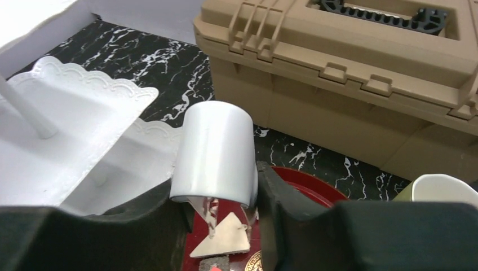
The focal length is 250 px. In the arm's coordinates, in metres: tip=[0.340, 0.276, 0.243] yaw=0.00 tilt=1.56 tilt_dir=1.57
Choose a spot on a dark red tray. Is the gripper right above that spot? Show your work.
Dark red tray: pixel (311, 186)
Spot straight below the gripper: (226, 166)
Offset right in the image ≈ 0.118 m
Offset up in the image ≈ 0.097 m (measured in the arm's xy plane; from this camera angle, the point appears below the landing spot)
Image right, in the arm's axes = (cos(yaw), sin(yaw)) = (cos(0.00), sin(0.00)) = (1.000, 0.000)
Image up, in the arm's axes = (-sin(yaw), cos(yaw)) = (0.000, 1.000)
Move = offset right × image right + offset up × image up = 0.118 × (1.000, 0.000) + 0.097 × (0.000, 1.000) = (0.118, 0.097) m
New position = tip + move = (0.340, 0.276) + (0.118, 0.097) = (0.458, 0.373) m
Distance to move = √(0.118² + 0.097²) = 0.153 m
Lined up (within 0.02 m)? 0.153 ≥ 0.02, so no
